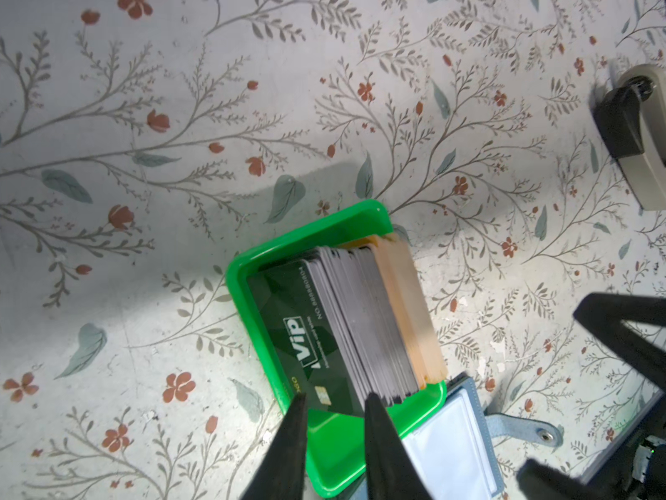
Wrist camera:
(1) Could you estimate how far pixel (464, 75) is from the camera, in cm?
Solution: The camera is 23.8cm from pixel (464, 75).
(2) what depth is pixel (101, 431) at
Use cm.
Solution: 14.8cm from the camera.
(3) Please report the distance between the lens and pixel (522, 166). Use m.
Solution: I'd estimate 0.264m.
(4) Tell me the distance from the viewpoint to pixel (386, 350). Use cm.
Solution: It's 15.6cm away.
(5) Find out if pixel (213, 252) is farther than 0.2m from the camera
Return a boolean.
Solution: false
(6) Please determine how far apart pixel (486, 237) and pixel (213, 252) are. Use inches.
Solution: Best guess: 8.8in.
